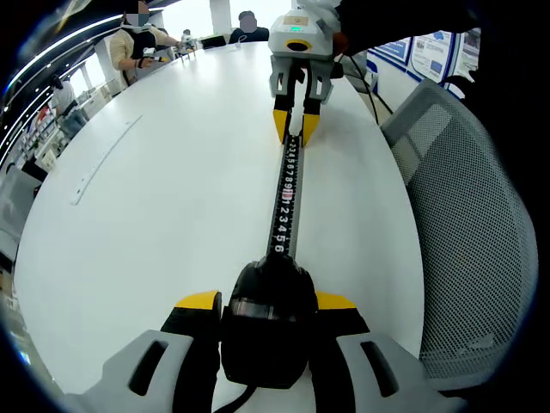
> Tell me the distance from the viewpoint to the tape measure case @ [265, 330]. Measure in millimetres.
approx. 65 millimetres
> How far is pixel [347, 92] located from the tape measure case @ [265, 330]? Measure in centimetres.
approx. 53.9 centimetres
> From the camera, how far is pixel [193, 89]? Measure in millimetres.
approx. 418 millimetres
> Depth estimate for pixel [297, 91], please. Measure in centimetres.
approx. 37.2 centimetres
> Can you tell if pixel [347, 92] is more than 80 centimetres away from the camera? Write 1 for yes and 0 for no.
0
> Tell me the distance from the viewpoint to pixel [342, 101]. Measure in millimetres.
approx. 352 millimetres
